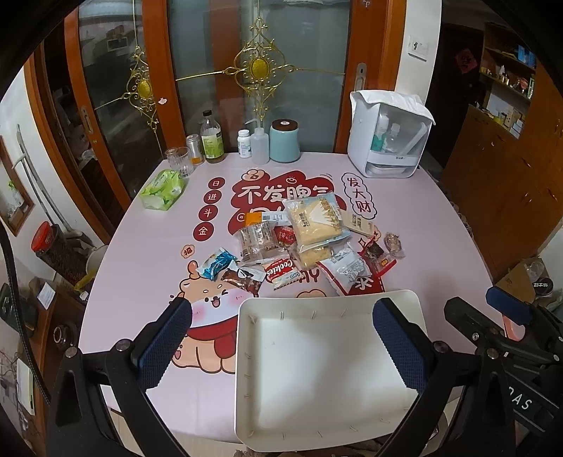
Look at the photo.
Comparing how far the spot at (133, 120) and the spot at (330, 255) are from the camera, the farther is the spot at (133, 120).
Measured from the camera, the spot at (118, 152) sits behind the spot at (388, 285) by 32 centimeters.
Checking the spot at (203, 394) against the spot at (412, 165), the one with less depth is the spot at (203, 394).
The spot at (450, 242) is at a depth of 51 centimeters.
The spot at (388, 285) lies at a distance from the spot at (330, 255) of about 15 centimeters.
